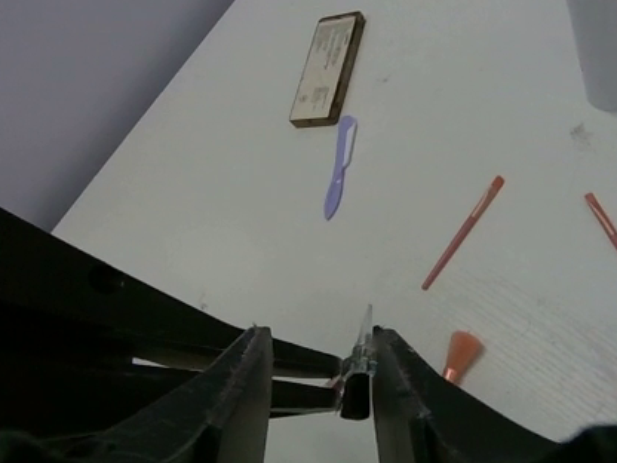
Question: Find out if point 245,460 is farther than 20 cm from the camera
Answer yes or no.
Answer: no

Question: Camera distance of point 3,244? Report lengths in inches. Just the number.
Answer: 5.3

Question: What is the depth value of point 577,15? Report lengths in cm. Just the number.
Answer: 36.6

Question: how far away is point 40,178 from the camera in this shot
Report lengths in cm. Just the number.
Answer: 73.5

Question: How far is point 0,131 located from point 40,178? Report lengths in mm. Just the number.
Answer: 78

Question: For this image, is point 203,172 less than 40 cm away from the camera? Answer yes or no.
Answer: no

